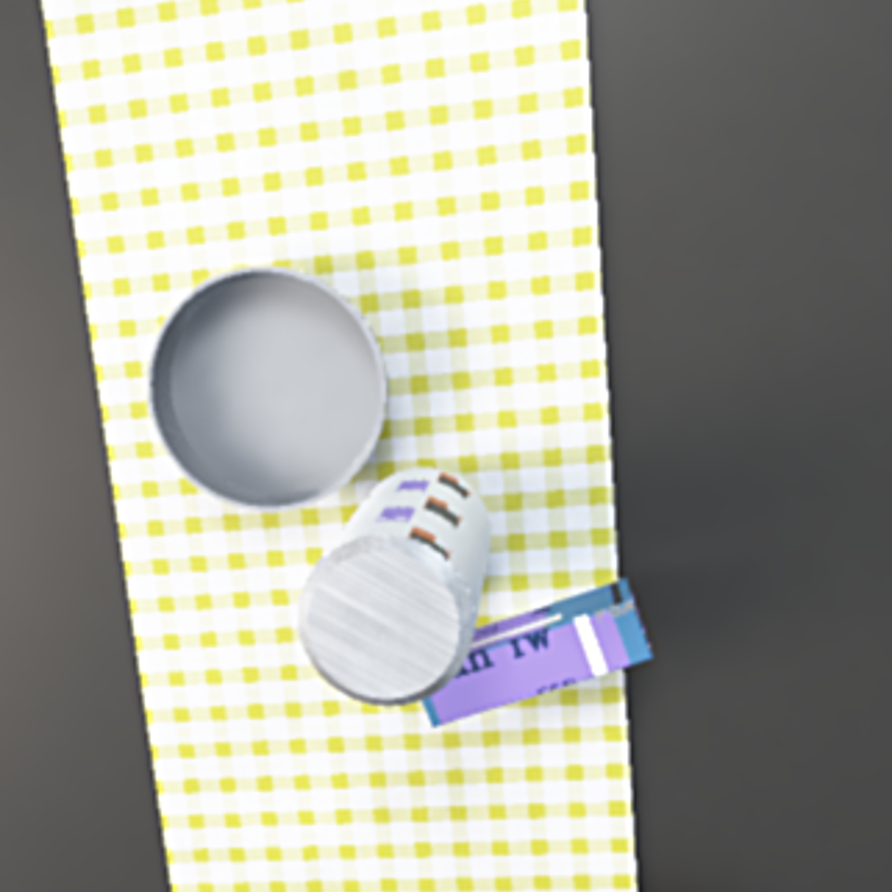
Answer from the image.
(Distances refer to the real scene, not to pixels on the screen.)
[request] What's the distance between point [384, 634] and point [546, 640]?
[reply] 115 mm
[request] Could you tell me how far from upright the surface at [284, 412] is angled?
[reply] 90°
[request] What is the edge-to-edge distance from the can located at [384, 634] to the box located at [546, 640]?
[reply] 18 mm
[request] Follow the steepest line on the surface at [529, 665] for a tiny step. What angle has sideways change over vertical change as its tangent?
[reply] 90°
